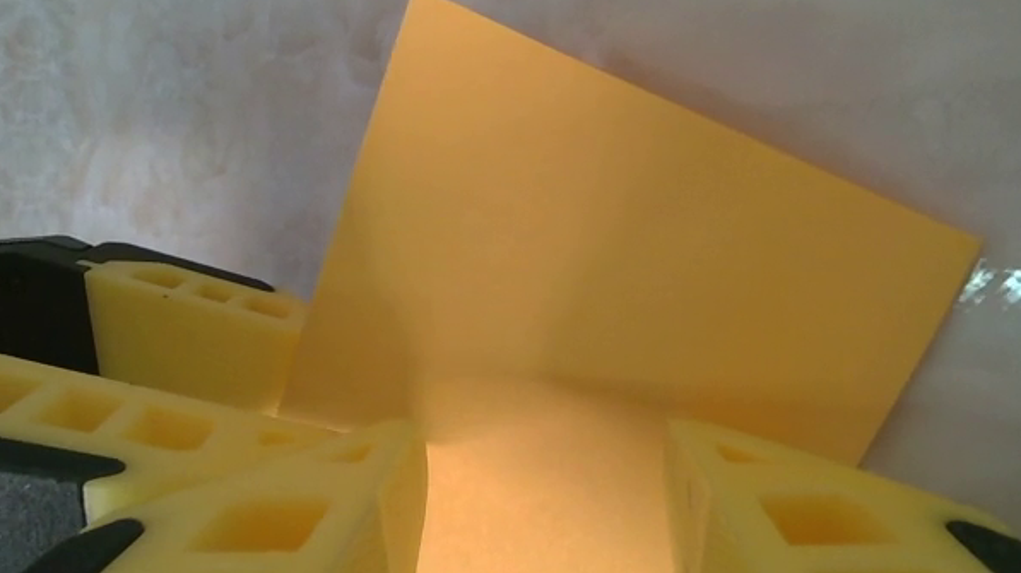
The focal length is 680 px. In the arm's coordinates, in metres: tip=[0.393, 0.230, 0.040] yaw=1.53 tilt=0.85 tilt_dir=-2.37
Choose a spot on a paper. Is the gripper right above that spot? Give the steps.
Paper: at (554, 233)
Spot straight below the gripper: (599, 432)
Offset right in the picture ≈ -0.003 m
Offset up in the picture ≈ 0.030 m
Picture right, in the arm's axes = (cos(yaw), sin(yaw)) = (cos(1.53), sin(1.53)) = (0.041, 0.999)
Picture up, in the arm's axes = (-sin(yaw), cos(yaw)) = (-0.999, 0.041)
Move = offset right × picture right + offset up × picture up = -0.003 × (0.041, 0.999) + 0.030 × (-0.999, 0.041) = (-0.030, -0.002) m
New position = tip + move = (0.393, 0.230) + (-0.030, -0.002) = (0.363, 0.228) m
Length of the move = √((-0.030)² + (-0.002)²) = 0.030 m
Lined up (within 0.02 m)? 0.030 ≥ 0.02, so no
